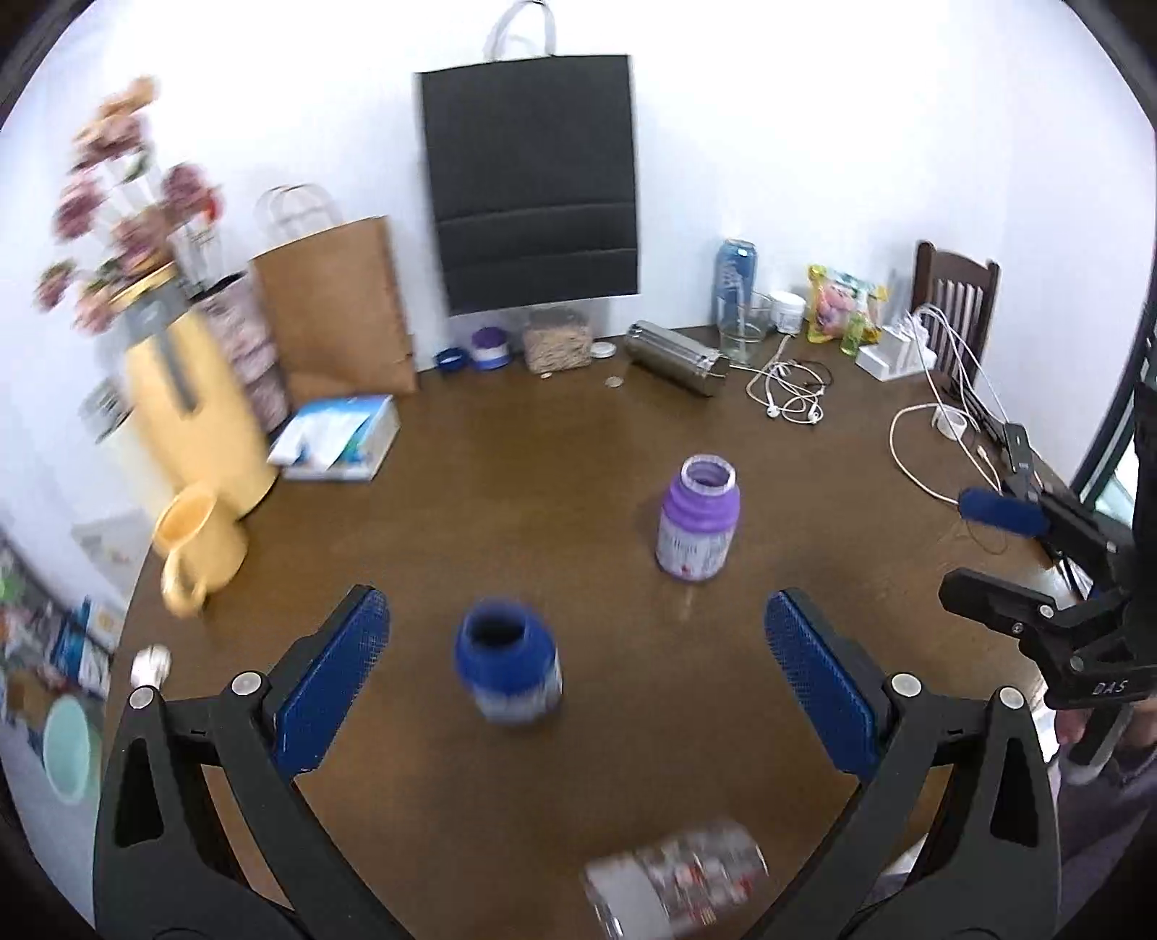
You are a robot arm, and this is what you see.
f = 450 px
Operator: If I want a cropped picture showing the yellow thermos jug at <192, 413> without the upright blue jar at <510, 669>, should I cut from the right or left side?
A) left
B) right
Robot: B)
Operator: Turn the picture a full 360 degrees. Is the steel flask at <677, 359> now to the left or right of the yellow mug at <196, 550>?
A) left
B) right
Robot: B)
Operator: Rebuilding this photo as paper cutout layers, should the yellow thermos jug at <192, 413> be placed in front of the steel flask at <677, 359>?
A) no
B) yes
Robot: B)
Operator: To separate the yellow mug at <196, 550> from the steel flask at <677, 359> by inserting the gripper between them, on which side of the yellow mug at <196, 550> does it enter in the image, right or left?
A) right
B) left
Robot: A)
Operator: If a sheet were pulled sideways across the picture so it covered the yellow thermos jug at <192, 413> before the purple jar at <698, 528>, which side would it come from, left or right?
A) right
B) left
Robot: B)
